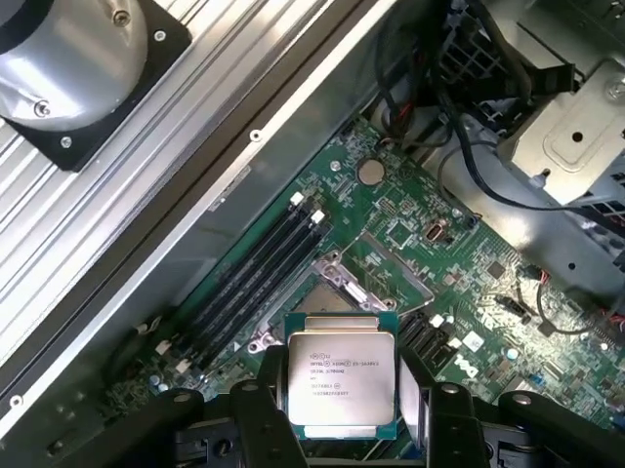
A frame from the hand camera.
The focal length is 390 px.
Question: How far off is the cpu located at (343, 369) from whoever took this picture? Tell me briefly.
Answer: The cpu located at (343, 369) is at a depth of 13.4 cm.

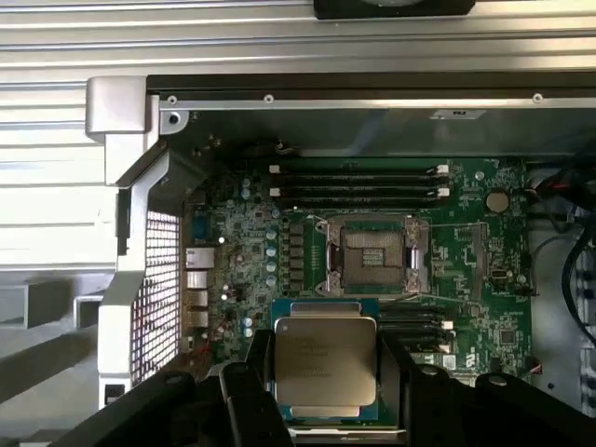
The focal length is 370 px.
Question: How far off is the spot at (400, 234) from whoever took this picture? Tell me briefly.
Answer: The spot at (400, 234) is at a depth of 33.0 cm.

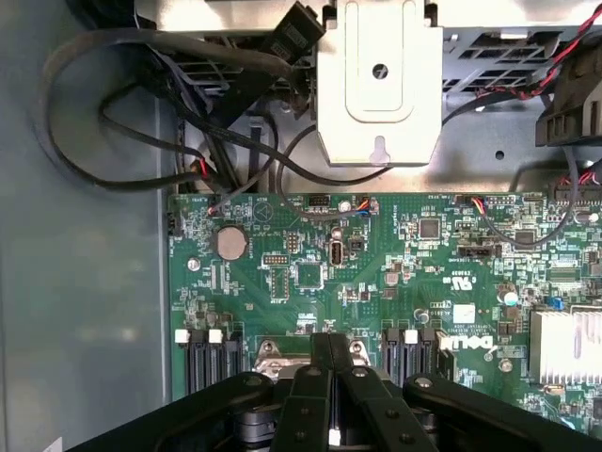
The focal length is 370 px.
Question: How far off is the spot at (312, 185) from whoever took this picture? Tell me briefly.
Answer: The spot at (312, 185) is at a depth of 24.1 cm.

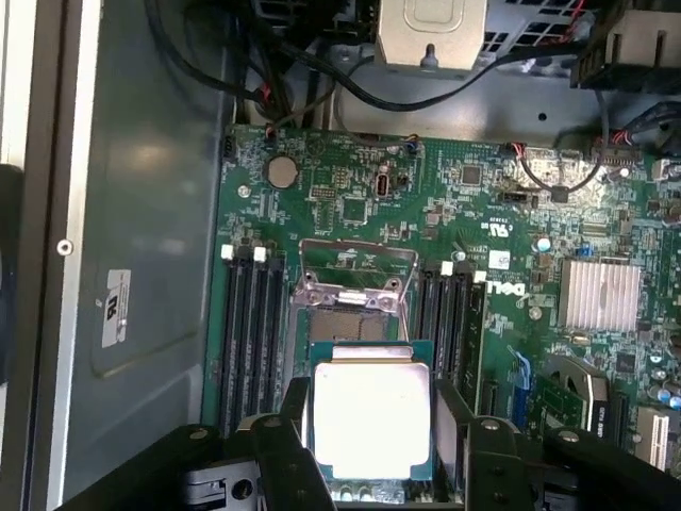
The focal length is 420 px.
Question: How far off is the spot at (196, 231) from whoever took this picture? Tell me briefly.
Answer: The spot at (196, 231) is at a depth of 25.0 cm.

